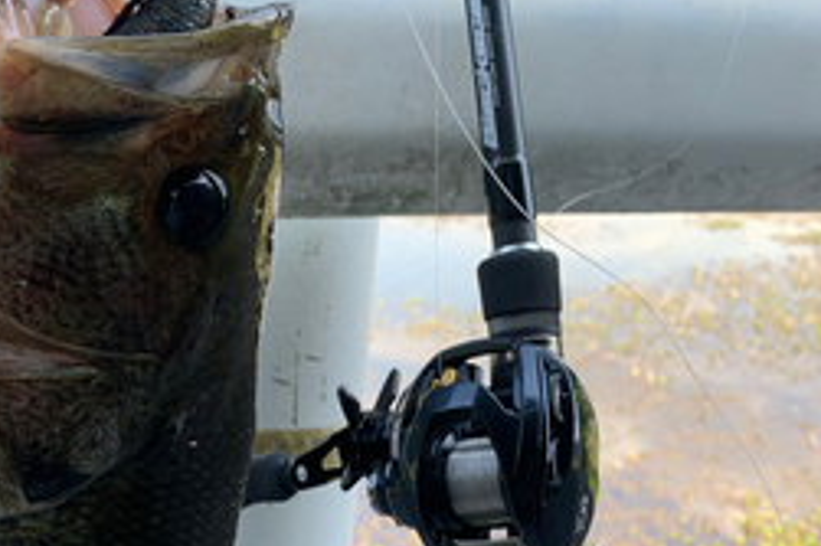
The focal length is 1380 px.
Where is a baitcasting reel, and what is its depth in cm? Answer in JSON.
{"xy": [466, 456], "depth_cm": 42.9}
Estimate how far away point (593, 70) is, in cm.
63.1
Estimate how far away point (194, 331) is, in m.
0.413
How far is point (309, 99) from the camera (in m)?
0.608
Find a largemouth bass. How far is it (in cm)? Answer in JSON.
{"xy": [60, 524], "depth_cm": 42.3}
